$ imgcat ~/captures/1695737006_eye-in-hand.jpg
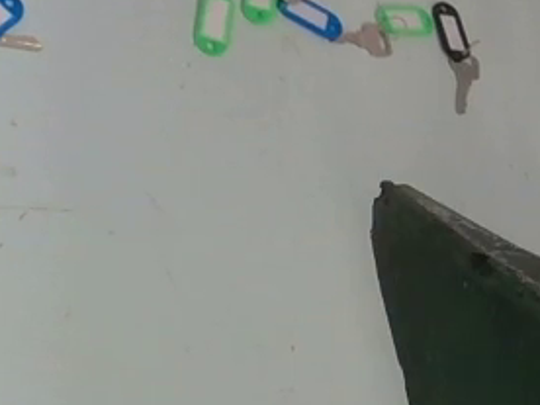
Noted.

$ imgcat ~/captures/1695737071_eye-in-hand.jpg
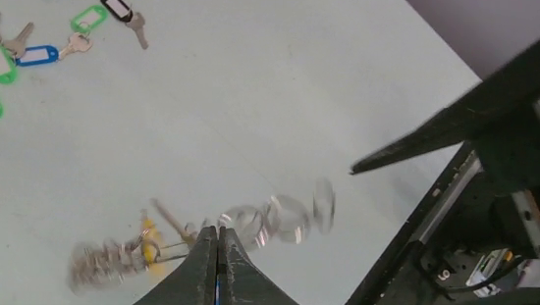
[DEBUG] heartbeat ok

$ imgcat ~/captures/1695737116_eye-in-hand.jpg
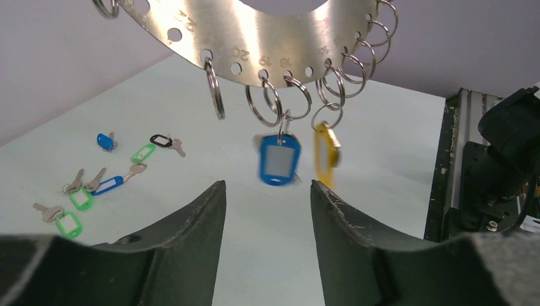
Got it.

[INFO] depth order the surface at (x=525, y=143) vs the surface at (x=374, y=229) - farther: The surface at (x=525, y=143)
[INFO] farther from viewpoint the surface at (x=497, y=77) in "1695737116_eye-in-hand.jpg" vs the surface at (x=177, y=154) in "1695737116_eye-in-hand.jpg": The surface at (x=497, y=77) in "1695737116_eye-in-hand.jpg"
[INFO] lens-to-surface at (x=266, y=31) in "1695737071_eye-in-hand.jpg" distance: 600 millimetres
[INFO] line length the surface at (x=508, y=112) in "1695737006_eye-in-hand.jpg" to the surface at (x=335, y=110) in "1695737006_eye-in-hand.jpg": 147 millimetres
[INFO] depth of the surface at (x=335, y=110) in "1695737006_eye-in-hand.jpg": 546 millimetres
